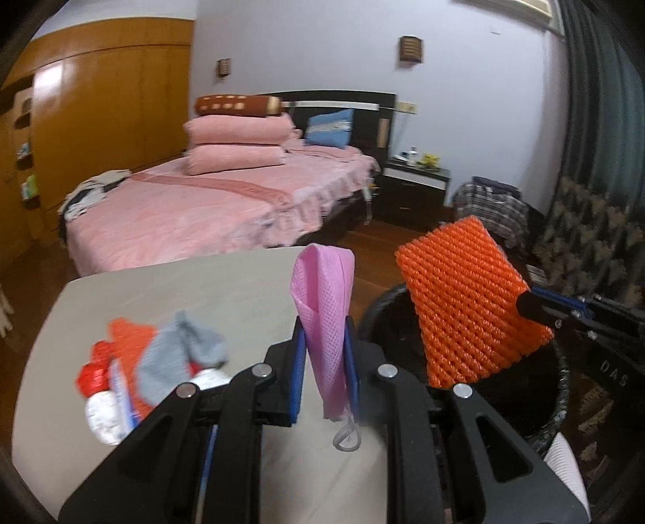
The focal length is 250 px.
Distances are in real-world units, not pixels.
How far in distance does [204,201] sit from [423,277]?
90.5 cm

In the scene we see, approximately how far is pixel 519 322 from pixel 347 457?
0.191 m

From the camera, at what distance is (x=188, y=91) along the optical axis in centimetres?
247.8

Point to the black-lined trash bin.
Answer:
[519,387]

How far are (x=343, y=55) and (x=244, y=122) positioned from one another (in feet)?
4.409

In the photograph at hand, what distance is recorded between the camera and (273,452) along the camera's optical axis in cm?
18.4

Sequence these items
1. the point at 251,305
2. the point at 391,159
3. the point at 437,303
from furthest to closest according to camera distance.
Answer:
1. the point at 391,159
2. the point at 251,305
3. the point at 437,303

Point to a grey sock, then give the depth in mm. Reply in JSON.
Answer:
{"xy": [181, 355], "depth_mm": 211}

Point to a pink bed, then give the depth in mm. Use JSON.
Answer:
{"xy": [193, 206], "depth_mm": 829}

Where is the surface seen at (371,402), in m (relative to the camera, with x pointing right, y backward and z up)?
(0.015, -0.068, -0.043)

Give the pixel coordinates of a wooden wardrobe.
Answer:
[109,120]

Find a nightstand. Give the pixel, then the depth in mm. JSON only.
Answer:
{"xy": [415, 185], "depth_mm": 1627}

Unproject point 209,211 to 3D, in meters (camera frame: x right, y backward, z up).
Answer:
(-0.401, -0.790, 0.186)

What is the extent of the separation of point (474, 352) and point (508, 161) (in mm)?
2115

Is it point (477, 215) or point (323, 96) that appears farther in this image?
point (323, 96)

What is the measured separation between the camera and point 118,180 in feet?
4.064

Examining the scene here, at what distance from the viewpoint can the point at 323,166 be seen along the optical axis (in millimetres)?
1447

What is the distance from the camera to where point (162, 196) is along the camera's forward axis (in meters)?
0.934

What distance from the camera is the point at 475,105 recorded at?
139.8cm

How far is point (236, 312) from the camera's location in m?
0.342

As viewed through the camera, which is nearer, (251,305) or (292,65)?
(251,305)

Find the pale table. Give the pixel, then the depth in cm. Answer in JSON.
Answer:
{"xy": [202, 290], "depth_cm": 37.9}

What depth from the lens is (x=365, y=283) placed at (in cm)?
124.5
